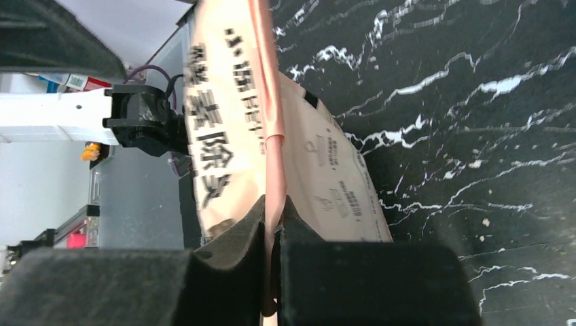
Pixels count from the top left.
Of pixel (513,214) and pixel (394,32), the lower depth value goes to pixel (513,214).
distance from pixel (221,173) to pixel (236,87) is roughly 4.9 centimeters
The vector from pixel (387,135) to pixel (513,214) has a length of 12.5 centimeters.
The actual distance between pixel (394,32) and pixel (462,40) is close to 7.0 centimeters.
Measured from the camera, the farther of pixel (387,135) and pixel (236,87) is pixel (387,135).
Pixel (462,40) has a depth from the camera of 26.8 centimeters.
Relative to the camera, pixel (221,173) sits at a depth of 16.8 centimeters.
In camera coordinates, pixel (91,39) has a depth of 13.6 centimeters.
